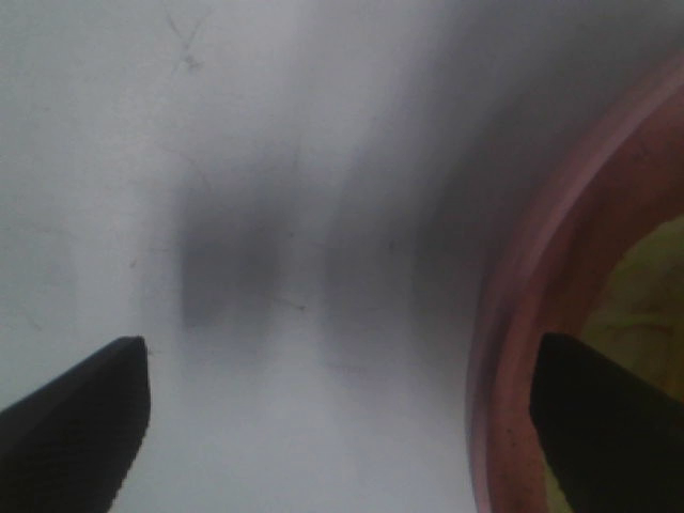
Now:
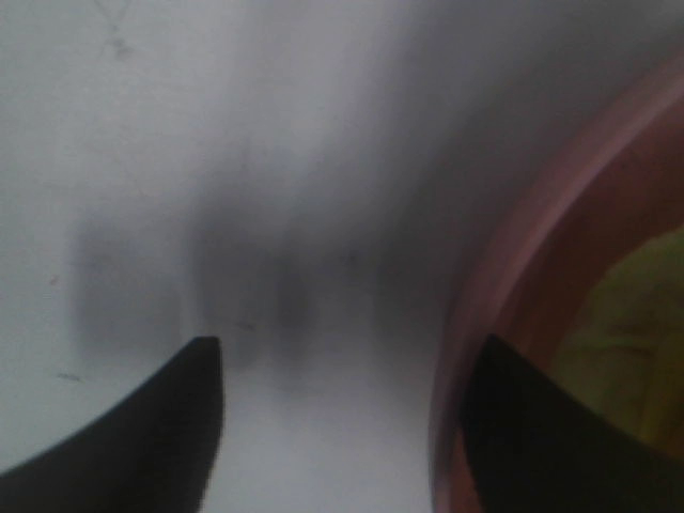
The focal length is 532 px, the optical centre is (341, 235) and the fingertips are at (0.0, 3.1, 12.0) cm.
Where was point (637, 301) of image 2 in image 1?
[654, 278]
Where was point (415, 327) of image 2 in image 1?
[449, 308]
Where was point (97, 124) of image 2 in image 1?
[172, 128]
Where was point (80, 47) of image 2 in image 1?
[158, 63]
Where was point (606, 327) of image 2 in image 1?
[627, 306]
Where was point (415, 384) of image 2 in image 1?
[449, 361]
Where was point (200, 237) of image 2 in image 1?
[258, 226]
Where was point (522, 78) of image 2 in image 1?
[540, 79]
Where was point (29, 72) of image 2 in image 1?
[115, 85]
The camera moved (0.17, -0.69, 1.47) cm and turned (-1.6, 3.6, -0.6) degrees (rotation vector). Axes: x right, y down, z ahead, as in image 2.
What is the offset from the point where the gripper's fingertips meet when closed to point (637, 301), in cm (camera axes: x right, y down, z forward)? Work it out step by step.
Match in image 1: (654, 278)
Lens distortion: small
With the camera's turn undone = (654, 278) rotated by (1.6, -3.6, 0.6) degrees = (610, 265)
Disparity in y = 265 - 301 = -36 px
Pixels from centre = 265 - 235 = 30 px
Depth = (focal length * move down - pixels from centre * move ahead) / disparity = (532 * (-0.69) - 30 * 1.47) / (-36) = (-367.08 - 44.1) / (-36) = -411.18 / (-36) = 11.4 cm
Right of the camera = (x - centre x) * depth / focal length = (637 - 341) * 11.4 / 532 = 6.3 cm
Down from the camera = (y - centre y) * depth / focal length = (301 - 235) * 11.4 / 532 = 1.4 cm
Offset = (right, down, depth) - fingertips = (6.3, 1.4, 11.4) - (0.0, 3.1, 12.0) = (6.3, -1.7, -0.6) cm
Between the fingers? no
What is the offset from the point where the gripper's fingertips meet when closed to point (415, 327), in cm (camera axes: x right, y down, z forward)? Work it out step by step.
Match in image 1: (449, 308)
Lens distortion: small
With the camera's turn undone = (449, 308) rotated by (1.6, -3.6, 0.6) degrees = (414, 293)
Disparity in y = 293 - 327 = -34 px
Pixels from centre = 293 - 235 = 58 px
Depth = (focal length * move down - pixels from centre * move ahead) / disparity = (532 * (-0.69) - 58 * 1.47) / (-34) = (-367.08 - 85.26) / (-34) = -452.34 / (-34) = 13.3 cm
Right of the camera = (x - centre x) * depth / focal length = (415 - 341) * 13.3 / 532 = 1.9 cm
Down from the camera = (y - centre y) * depth / focal length = (327 - 235) * 13.3 / 532 = 2.3 cm
Offset = (right, down, depth) - fingertips = (1.9, 2.3, 13.3) - (0.0, 3.1, 12.0) = (1.9, -0.8, 1.3) cm
Between the fingers? maybe
